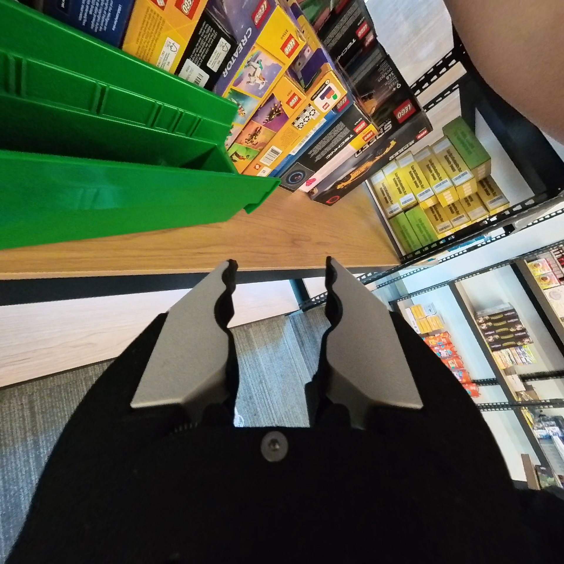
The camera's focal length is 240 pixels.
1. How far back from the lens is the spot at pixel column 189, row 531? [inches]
approximately 1.6 inches
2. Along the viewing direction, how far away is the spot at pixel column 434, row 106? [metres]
approximately 1.006 metres
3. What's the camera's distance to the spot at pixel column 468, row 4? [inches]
approximately 8.6 inches
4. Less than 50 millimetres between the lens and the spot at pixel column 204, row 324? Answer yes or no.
no
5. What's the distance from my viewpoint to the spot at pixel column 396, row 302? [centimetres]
approximately 266.1 centimetres
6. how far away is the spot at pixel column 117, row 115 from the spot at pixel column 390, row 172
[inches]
approximately 50.0 inches
